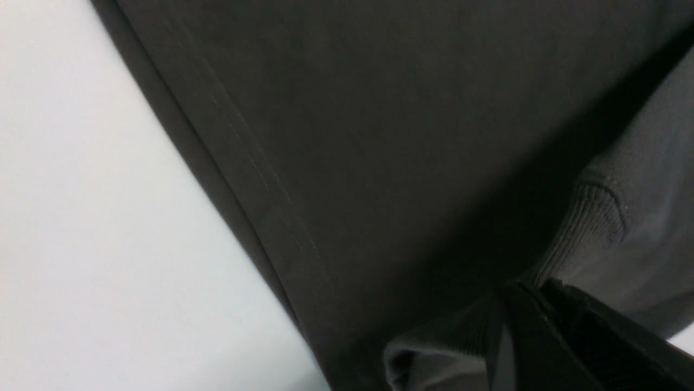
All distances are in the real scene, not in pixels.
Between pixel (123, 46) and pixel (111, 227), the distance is 8.3 cm.
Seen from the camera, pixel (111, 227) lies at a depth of 22.5 cm.
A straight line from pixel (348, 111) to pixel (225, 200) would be 7.4 cm long.
